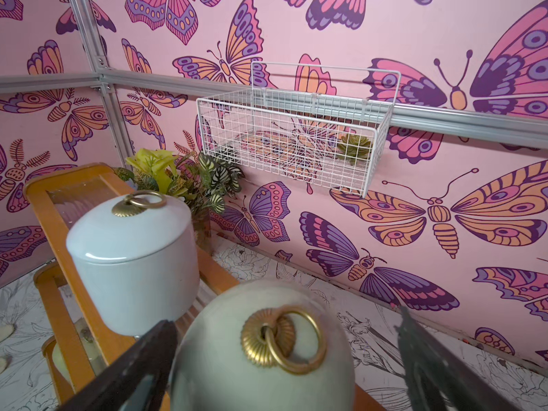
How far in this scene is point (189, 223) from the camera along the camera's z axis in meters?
0.174

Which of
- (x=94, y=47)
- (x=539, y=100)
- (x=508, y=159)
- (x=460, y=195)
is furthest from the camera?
(x=94, y=47)

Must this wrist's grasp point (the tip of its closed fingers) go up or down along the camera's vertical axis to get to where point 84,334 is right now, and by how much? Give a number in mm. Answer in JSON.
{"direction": "down", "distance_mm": 113}

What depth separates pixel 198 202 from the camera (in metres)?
0.571

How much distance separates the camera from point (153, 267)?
6.07 inches

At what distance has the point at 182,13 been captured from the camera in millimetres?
505

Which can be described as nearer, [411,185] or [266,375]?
[266,375]

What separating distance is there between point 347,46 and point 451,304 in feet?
1.758

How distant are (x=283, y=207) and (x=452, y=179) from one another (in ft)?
1.184

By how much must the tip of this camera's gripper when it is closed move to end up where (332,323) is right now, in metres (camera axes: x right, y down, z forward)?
(0.020, -0.002, 0.002)

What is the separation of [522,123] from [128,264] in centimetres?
46.4

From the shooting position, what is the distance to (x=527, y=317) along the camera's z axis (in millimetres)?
426

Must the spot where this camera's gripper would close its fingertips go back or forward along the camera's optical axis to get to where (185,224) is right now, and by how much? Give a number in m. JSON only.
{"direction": "forward", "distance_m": 0.074}

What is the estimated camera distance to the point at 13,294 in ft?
1.826

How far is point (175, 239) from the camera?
0.160 m

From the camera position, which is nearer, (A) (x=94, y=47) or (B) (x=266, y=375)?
(B) (x=266, y=375)

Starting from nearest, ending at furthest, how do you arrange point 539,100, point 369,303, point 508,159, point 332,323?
point 332,323
point 539,100
point 508,159
point 369,303

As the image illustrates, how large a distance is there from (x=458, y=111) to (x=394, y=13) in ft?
0.554

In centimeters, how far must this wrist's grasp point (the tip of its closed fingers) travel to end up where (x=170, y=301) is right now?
11.3

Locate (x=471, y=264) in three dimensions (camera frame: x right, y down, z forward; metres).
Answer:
(0.388, 0.108, 0.437)

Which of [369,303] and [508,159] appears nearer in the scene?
[508,159]

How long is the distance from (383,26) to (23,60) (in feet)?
2.574

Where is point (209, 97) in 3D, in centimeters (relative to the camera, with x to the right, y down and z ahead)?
(-13.8, -21.7, 50.2)

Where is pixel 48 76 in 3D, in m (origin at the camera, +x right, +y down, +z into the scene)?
(-0.550, -0.294, 0.585)

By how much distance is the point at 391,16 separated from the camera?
34.0cm

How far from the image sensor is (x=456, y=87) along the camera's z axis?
338 mm

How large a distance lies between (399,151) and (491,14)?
200mm
